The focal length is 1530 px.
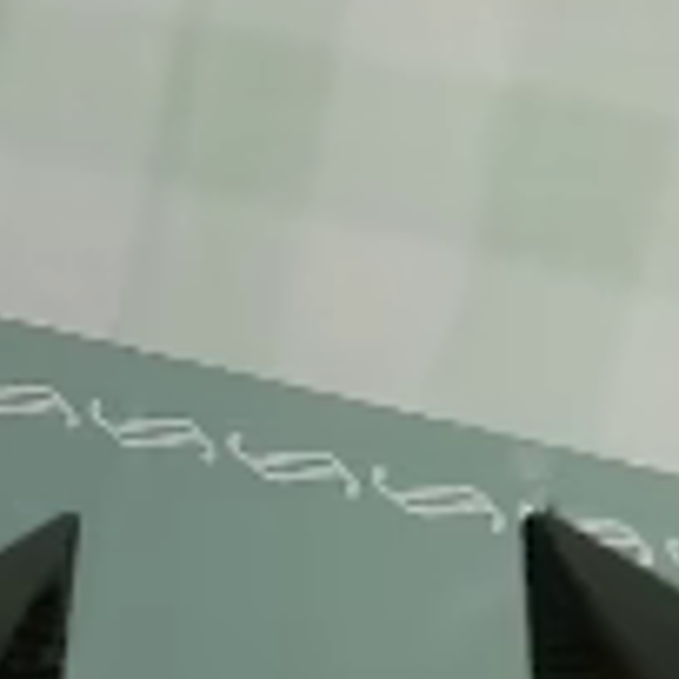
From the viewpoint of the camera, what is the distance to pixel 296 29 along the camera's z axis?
0.37 m

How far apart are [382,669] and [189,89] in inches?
5.95

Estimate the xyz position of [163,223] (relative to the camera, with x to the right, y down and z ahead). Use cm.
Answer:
(-4.4, -2.9, 37.8)

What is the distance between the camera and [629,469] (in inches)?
14.68

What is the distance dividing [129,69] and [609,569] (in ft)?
0.77

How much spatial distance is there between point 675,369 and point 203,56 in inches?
5.43

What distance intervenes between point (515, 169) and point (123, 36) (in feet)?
0.34

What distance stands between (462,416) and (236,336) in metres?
0.06

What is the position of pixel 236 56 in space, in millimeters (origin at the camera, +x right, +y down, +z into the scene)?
(-25, -70, 372)

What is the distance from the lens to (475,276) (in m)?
0.37

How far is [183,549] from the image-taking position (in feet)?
1.26

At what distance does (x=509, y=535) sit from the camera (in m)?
0.38

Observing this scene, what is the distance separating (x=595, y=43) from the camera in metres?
0.36

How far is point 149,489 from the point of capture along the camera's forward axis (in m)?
0.38

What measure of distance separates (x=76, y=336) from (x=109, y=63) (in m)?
0.07

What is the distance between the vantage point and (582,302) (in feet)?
1.22

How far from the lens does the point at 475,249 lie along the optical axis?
0.37 metres

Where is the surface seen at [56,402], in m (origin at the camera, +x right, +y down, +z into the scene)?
(-0.071, 0.016, 0.384)
